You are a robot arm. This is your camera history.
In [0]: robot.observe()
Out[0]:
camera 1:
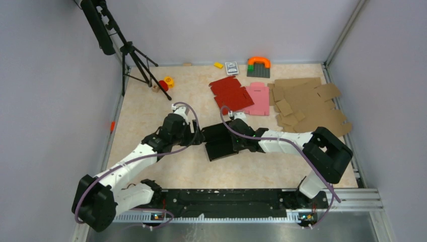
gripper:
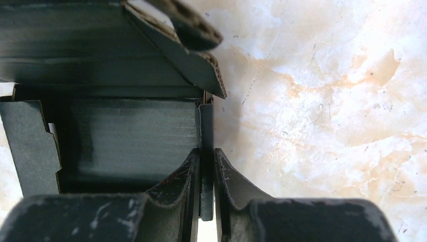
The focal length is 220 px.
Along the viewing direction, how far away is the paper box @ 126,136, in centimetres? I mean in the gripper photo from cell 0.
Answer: 15.5
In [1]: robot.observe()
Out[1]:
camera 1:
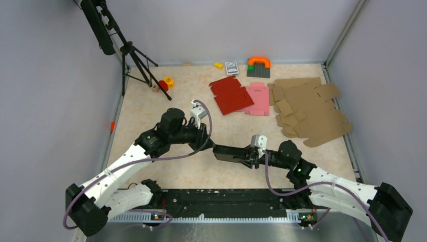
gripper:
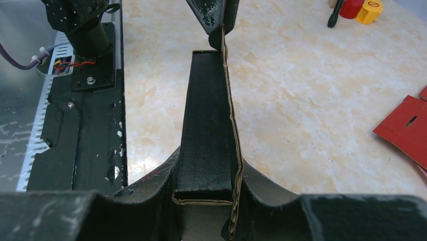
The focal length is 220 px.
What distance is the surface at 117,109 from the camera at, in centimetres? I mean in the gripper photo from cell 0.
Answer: 14.9
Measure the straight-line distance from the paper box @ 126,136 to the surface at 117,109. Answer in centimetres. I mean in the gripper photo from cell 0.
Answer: 2.0
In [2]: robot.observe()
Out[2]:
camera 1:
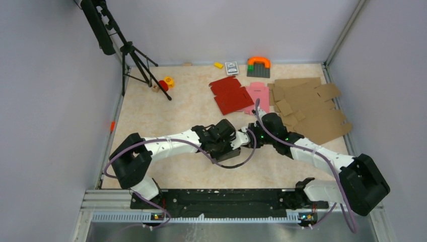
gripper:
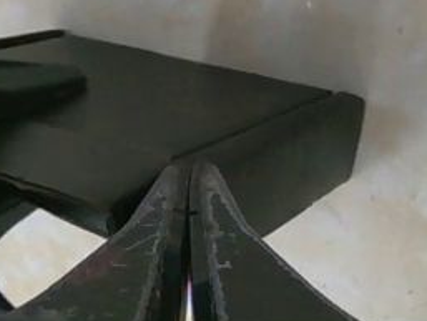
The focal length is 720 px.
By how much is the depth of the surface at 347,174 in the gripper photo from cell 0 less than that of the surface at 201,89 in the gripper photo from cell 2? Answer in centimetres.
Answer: 6.4
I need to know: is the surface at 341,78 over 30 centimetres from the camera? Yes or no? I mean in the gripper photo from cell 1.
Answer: Yes.
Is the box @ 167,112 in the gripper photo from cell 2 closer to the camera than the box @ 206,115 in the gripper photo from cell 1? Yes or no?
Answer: No.
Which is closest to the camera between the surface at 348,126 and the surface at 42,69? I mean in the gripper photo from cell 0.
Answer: surface at 42,69
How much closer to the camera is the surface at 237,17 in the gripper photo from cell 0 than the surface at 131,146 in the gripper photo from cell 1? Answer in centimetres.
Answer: 17.9
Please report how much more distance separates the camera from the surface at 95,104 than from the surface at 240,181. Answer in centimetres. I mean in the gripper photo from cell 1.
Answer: 25.8
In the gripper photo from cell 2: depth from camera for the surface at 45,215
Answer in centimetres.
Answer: 30.9
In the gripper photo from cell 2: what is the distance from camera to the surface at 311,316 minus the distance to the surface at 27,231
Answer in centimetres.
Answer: -24.0
